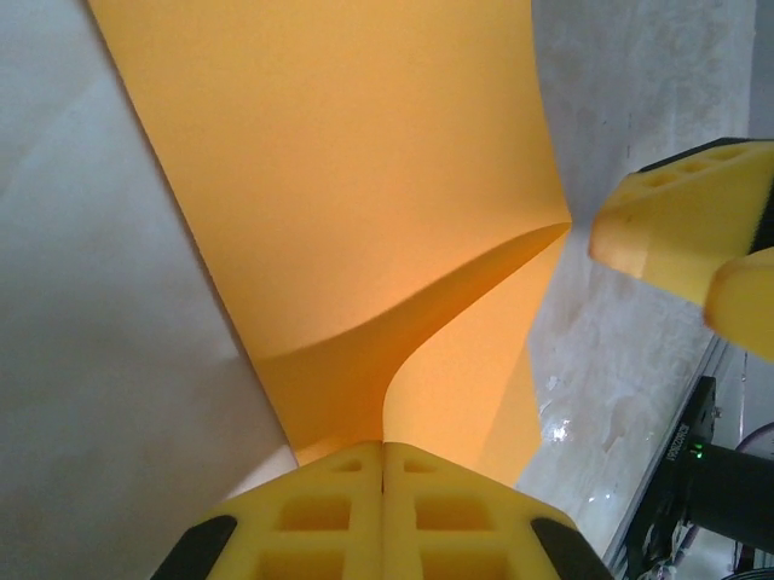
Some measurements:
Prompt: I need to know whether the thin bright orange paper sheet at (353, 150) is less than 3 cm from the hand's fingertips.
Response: no

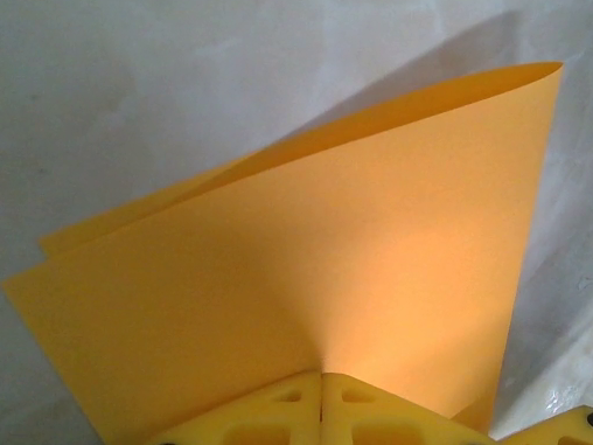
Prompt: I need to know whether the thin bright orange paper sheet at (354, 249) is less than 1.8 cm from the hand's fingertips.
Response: no

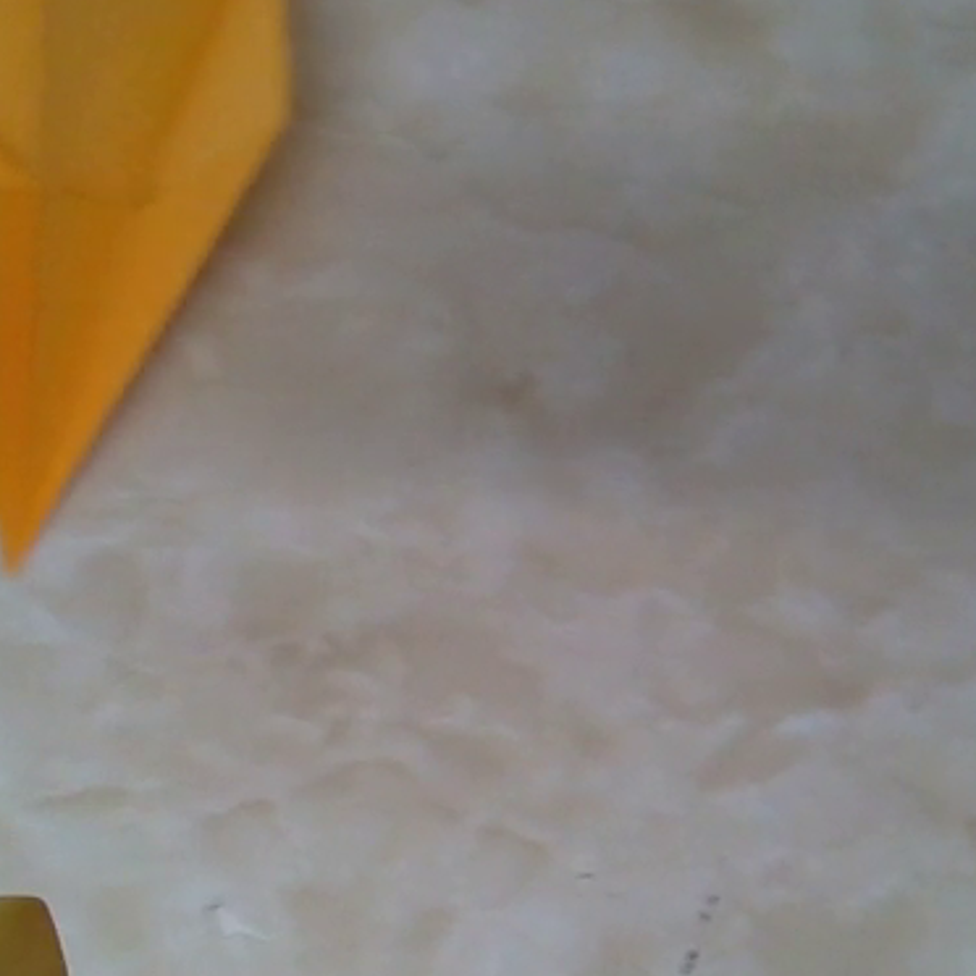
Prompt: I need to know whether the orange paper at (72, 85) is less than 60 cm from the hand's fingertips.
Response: yes

